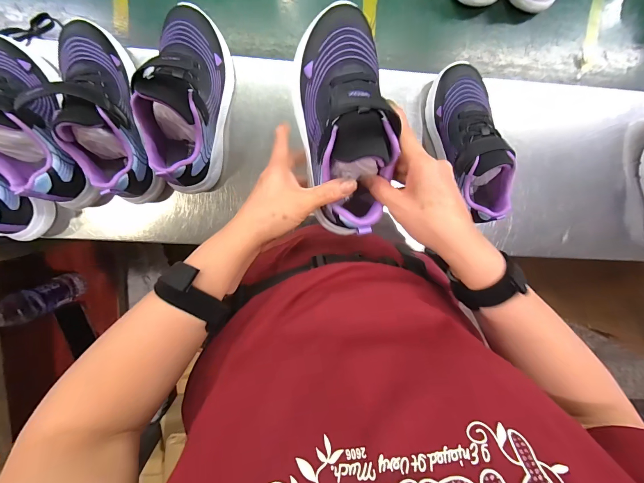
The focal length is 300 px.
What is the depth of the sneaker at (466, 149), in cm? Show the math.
Edge pixels: (437, 74), (502, 218)
True size across the view ≈ 22.1 cm
Size in the image = sqrt((502 - 437)^2 + (218 - 74)^2) = 158 px
Distance from the camera = focal length * true size / size in the image = 300 * 22.1 / 158 = 42.0 cm
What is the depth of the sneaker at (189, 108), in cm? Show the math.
Edge pixels: (195, 4), (168, 185)
True size across the view ≈ 22.2 cm
Size in the image = sqrt((195 - 168)^2 + (185 - 4)^2) = 183 px
Distance from the camera = focal length * true size / size in the image = 300 * 22.2 / 183 = 36.4 cm
